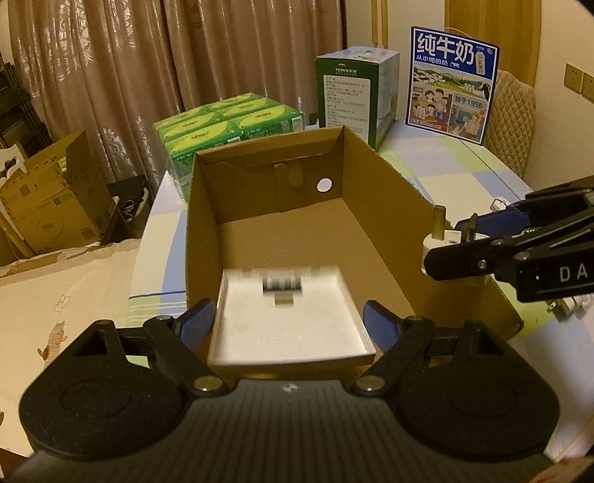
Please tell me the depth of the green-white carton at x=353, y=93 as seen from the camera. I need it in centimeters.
46.6
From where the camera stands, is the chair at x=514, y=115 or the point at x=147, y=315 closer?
point at x=147, y=315
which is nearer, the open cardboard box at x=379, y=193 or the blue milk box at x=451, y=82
open cardboard box
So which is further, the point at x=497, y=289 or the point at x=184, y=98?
point at x=184, y=98
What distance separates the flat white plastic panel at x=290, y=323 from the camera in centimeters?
14.7
